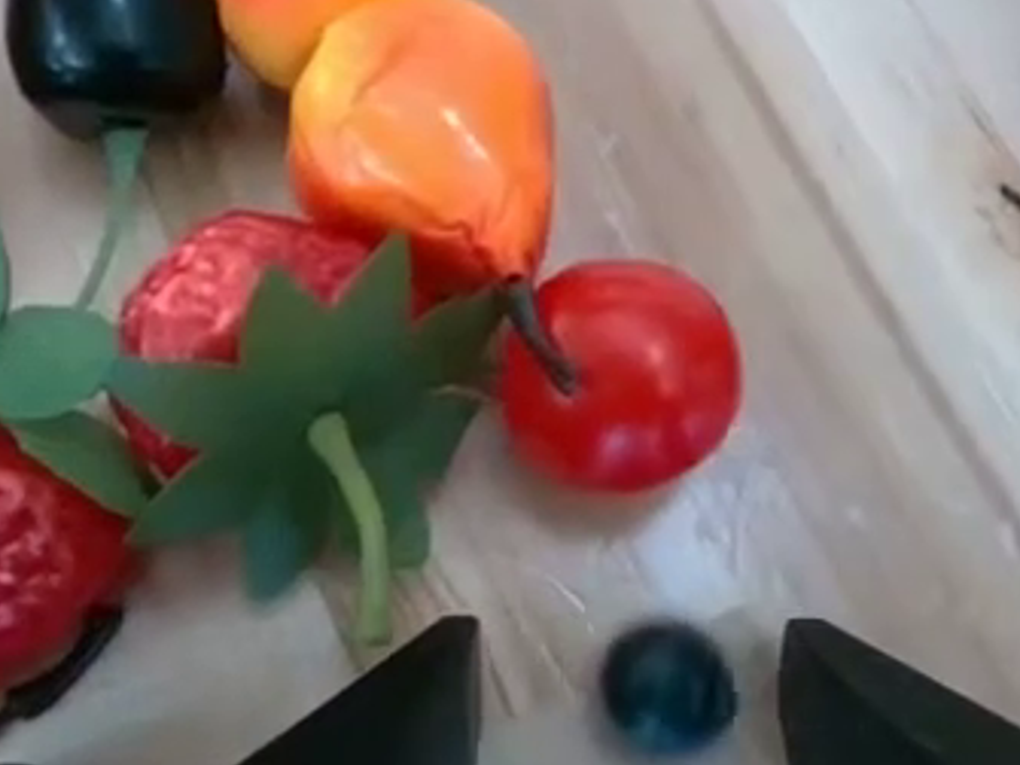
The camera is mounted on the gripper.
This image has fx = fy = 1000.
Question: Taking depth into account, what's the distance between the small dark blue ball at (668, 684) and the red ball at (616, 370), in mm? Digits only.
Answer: 34

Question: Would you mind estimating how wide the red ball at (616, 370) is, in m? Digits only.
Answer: 0.025

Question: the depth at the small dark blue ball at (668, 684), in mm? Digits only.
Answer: 106

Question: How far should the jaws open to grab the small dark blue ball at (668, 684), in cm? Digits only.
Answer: 1.4

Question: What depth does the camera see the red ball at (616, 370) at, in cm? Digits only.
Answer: 10.0

